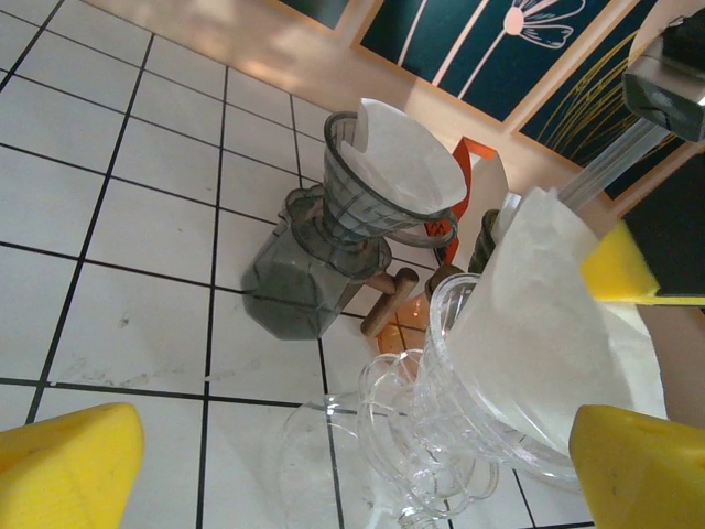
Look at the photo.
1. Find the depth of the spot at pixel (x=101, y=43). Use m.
About 0.50 metres
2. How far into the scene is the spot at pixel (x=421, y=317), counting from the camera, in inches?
About 19 inches
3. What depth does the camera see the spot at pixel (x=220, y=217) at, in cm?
About 43 centimetres
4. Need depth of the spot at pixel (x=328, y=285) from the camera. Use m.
About 0.33 metres
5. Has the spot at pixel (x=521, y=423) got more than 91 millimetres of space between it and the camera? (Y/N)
Y
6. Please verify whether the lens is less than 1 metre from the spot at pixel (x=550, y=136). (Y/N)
Y
